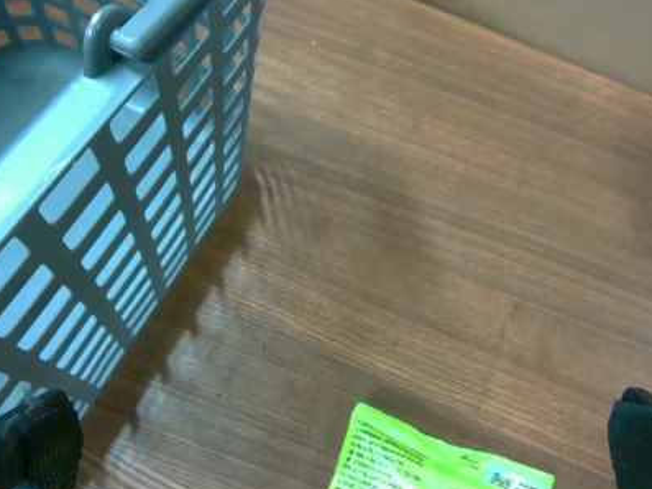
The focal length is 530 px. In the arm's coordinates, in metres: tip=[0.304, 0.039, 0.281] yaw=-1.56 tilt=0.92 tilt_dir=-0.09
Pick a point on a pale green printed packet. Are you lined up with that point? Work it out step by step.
Pale green printed packet: at (409, 481)
Where the gripper would land, going straight down: (289, 473)
Gap right in the image ≈ 0.076 m
Gap up in the image ≈ -0.005 m
Image right, in the arm's axes = (cos(yaw), sin(yaw)) = (cos(-1.56), sin(-1.56)) = (0.011, -1.000)
Image up, in the arm's axes = (-sin(yaw), cos(yaw)) = (1.000, 0.011)
Move = gap right * image right + gap up * image up = 0.076 * (0.011, -1.000) + (-0.005) * (1.000, 0.011) = (-0.004, -0.076) m
Target = tip + move = (0.304, 0.039) + (-0.004, -0.076) = (0.300, -0.037) m
Distance to move = sqrt((-0.004)^2 + (-0.076)^2) = 0.076 m
Lined up (within 0.02 m)? 0.076 >= 0.02, so no
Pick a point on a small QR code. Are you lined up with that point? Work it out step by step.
Small QR code: at (505, 481)
Where the gripper would land, going straight down: (289, 473)
Gap right in the image ≈ 0.143 m
Gap up in the image ≈ -0.005 m
Image right, in the arm's axes = (cos(yaw), sin(yaw)) = (cos(-1.56), sin(-1.56)) = (0.011, -1.000)
Image up, in the arm's axes = (-sin(yaw), cos(yaw)) = (1.000, 0.011)
Move = gap right * image right + gap up * image up = 0.143 * (0.011, -1.000) + (-0.005) * (1.000, 0.011) = (-0.003, -0.143) m
Target = tip + move = (0.304, 0.039) + (-0.003, -0.143) = (0.301, -0.104) m
Distance to move = sqrt((-0.003)^2 + (-0.143)^2) = 0.143 m
Lined up (within 0.02 m)? 0.143 >= 0.02, so no
